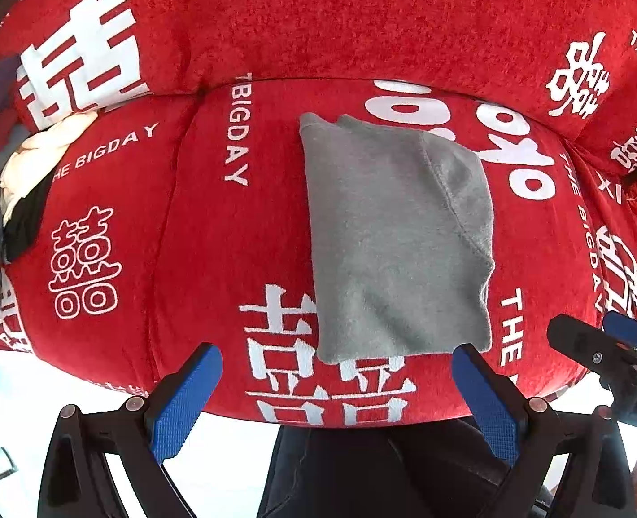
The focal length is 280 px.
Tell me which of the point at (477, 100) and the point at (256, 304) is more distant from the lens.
The point at (477, 100).

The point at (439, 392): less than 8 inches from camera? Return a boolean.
False

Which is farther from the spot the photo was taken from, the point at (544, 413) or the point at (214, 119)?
The point at (214, 119).

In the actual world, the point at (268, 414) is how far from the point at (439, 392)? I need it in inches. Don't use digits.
Nine inches.

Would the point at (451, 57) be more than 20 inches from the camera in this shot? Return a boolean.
False

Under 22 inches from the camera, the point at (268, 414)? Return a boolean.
True

